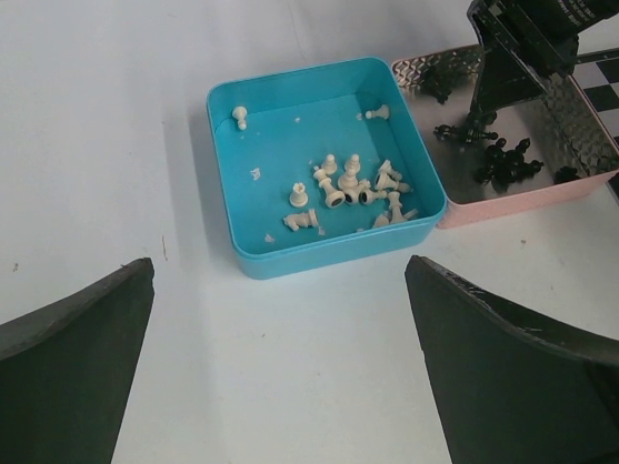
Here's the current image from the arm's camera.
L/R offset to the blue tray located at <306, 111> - 2.5cm right
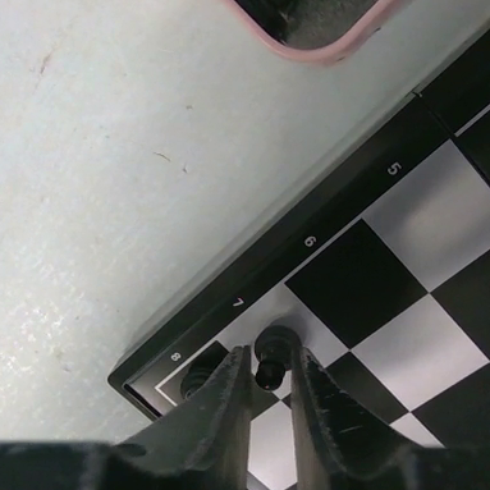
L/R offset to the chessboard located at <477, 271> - 6.1cm right
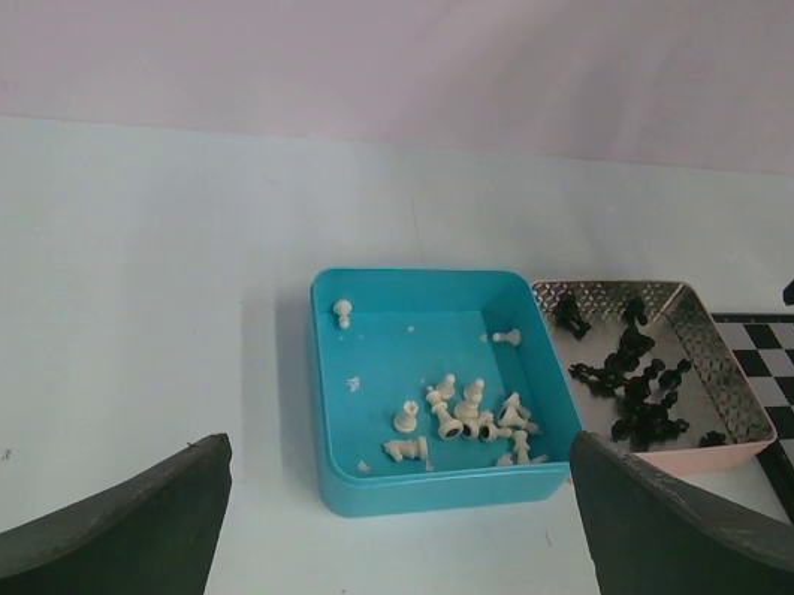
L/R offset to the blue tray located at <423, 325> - 1.8cm right
